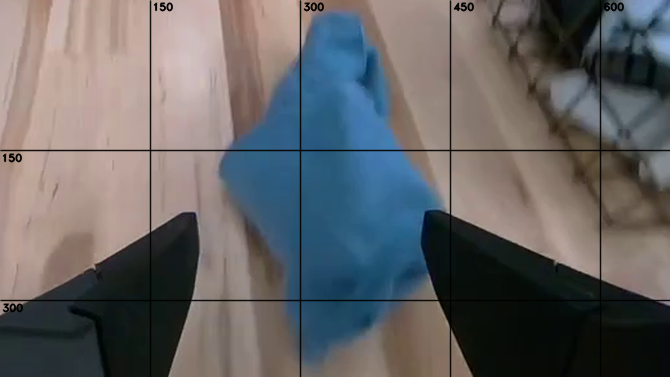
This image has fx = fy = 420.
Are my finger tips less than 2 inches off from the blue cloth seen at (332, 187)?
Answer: yes
